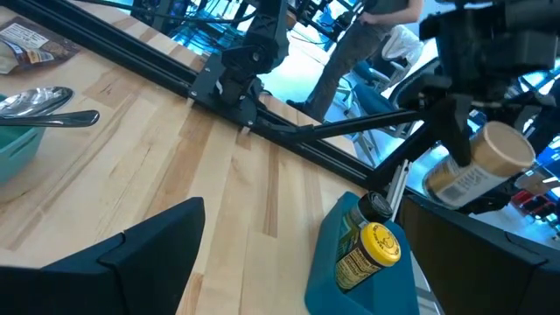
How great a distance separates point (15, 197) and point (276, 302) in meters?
0.27

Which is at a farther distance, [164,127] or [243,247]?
[164,127]

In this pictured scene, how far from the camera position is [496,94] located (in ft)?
1.10

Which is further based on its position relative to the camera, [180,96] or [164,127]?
[180,96]

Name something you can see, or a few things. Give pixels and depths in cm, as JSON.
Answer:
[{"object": "bin", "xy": [324, 284], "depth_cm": 31.6}, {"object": "yellow-lidded bottle", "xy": [367, 254], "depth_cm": 30.4}, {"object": "can", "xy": [481, 162], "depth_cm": 30.4}]

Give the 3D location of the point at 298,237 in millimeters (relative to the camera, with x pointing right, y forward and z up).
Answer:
(24, 409, -112)

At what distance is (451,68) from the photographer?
347 millimetres

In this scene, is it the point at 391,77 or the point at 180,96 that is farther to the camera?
the point at 391,77

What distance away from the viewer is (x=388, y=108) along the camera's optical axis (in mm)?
2458

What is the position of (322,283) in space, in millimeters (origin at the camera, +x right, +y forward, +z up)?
(46, 318, -139)

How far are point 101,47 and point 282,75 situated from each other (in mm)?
2644

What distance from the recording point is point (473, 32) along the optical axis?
343mm

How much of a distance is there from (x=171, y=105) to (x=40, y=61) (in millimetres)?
166

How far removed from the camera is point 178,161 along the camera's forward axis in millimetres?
383

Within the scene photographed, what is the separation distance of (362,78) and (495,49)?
286.1cm

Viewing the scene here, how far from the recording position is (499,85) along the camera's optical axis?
33.1 centimetres

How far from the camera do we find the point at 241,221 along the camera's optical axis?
37.2cm

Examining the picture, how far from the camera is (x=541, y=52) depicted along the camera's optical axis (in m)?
0.28
